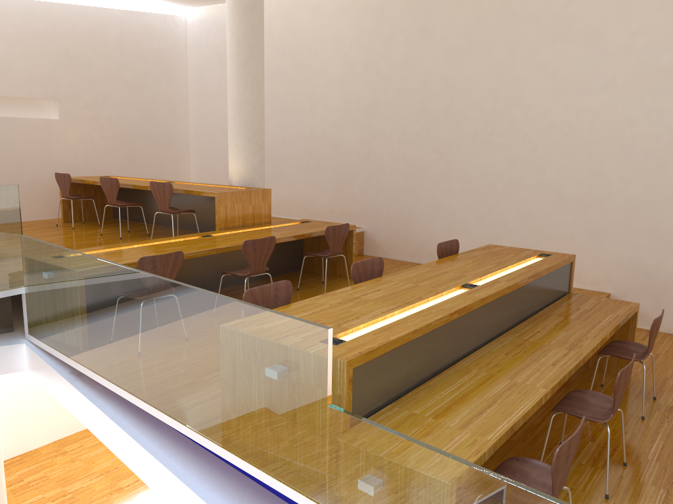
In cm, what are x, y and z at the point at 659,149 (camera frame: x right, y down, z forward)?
(311, -99, 562)

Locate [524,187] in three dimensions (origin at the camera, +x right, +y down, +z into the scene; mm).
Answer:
(2091, -719, 6473)

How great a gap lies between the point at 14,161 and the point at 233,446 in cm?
656

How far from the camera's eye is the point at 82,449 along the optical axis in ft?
27.7

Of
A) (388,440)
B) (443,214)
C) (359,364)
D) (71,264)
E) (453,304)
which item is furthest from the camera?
(443,214)

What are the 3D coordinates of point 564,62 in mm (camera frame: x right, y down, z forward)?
(2361, -1973, 6043)

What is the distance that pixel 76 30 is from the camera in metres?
8.15

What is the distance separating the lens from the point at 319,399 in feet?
7.70

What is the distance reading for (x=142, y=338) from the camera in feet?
10.7

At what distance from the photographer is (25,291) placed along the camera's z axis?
4409mm

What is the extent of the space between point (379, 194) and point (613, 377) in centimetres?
387

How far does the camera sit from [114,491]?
744cm

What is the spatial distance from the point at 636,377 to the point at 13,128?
305 inches

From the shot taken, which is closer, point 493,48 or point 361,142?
point 493,48

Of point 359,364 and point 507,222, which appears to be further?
point 507,222

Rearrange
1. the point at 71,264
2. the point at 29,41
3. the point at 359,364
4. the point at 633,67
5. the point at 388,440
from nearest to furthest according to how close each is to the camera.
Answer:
the point at 388,440
the point at 359,364
the point at 71,264
the point at 633,67
the point at 29,41

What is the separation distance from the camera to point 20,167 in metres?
7.79

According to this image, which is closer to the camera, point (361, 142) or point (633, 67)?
point (633, 67)

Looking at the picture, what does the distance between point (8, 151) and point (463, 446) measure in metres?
7.47

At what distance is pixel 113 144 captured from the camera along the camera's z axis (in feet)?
28.9

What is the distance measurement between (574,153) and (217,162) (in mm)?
5635

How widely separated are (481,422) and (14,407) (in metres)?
7.72

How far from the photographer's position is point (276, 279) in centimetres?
643
